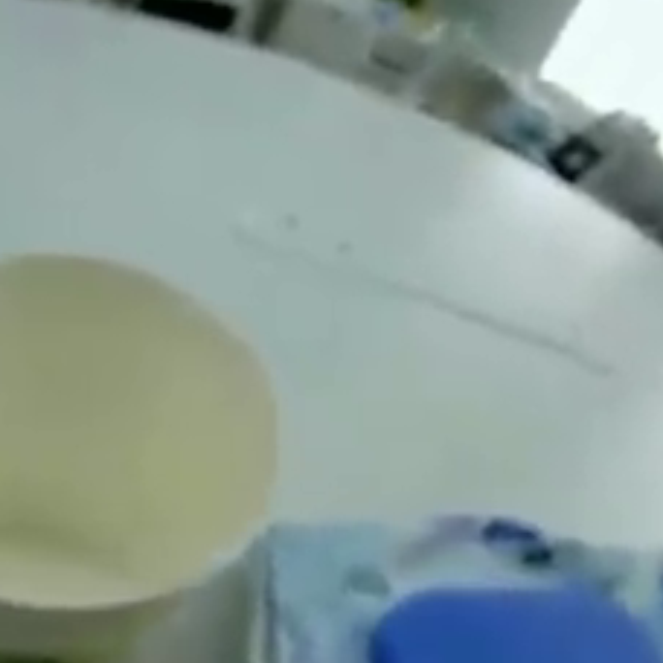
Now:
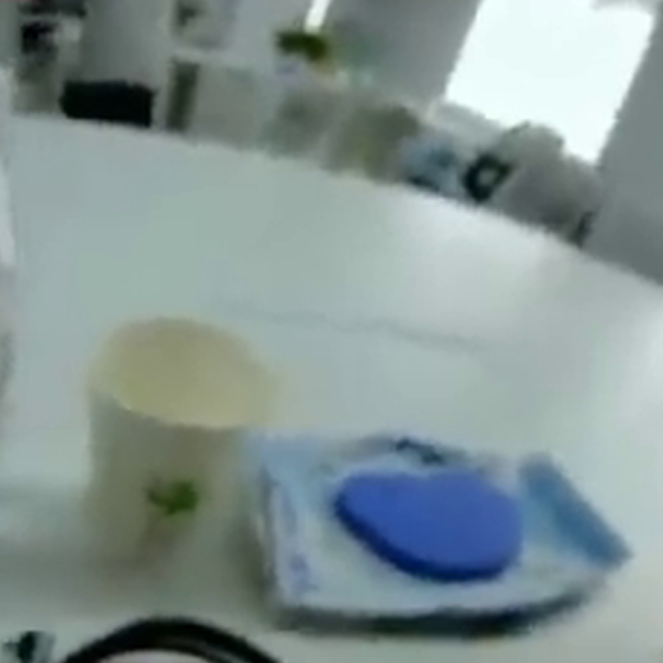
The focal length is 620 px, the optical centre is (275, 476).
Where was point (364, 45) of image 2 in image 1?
[465, 4]
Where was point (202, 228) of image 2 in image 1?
[250, 143]
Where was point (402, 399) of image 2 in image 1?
[490, 428]
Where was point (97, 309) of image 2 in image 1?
[66, 229]
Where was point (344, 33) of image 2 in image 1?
out of view
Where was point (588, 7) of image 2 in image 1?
out of view
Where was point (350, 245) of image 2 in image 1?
[436, 197]
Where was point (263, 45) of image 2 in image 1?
out of view
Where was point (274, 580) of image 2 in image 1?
out of view
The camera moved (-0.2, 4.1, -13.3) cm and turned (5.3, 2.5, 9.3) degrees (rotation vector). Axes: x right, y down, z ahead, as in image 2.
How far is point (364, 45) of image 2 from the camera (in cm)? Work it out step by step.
Same point in image 1: (465, 4)
Lens distortion: too large to triangulate
Estimated depth: about 440.6 cm
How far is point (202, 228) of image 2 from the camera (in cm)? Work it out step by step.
Same point in image 1: (250, 143)
Lens distortion: too large to triangulate
Estimated depth: about 56.3 cm
